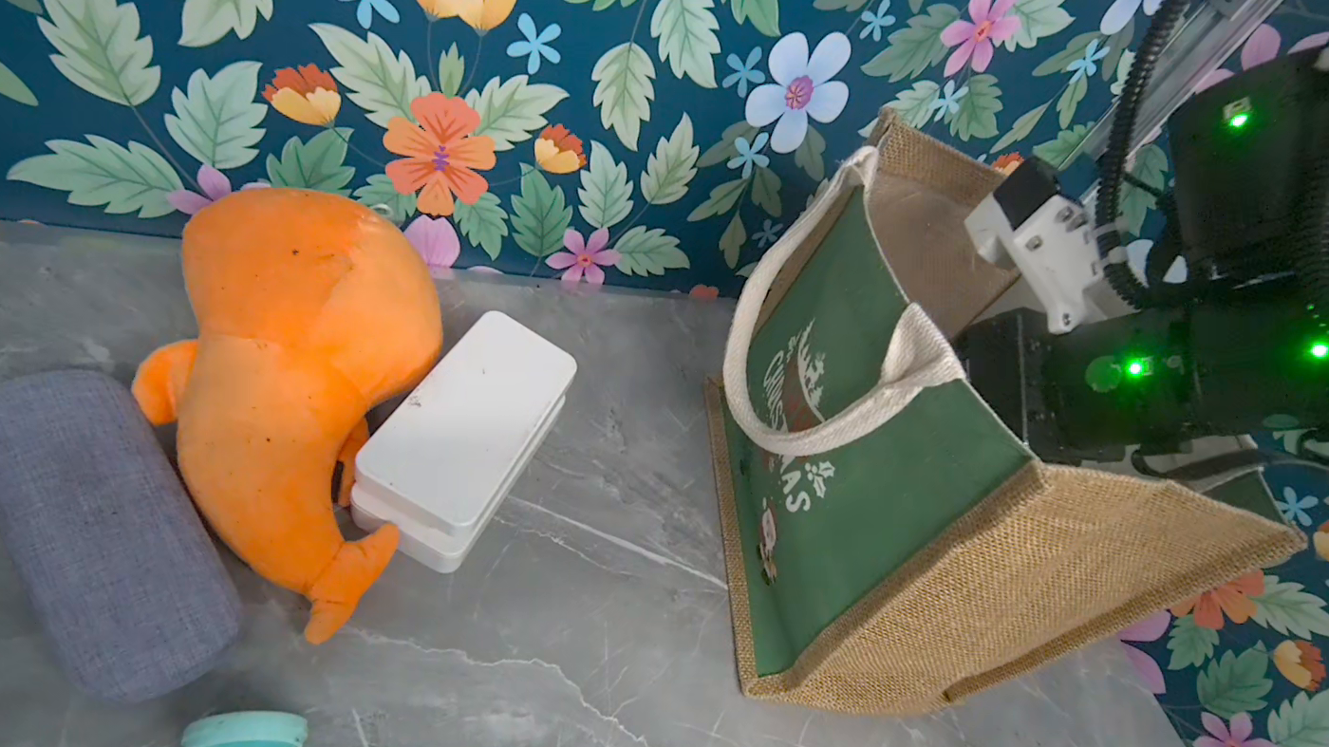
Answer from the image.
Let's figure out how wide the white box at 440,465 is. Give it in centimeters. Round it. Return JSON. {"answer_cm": 7}
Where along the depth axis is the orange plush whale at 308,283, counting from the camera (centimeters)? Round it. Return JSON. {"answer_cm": 31}
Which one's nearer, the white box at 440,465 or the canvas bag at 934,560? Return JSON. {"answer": "canvas bag"}
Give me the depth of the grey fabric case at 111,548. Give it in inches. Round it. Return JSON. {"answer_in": 11}
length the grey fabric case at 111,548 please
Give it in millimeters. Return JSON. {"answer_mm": 154}
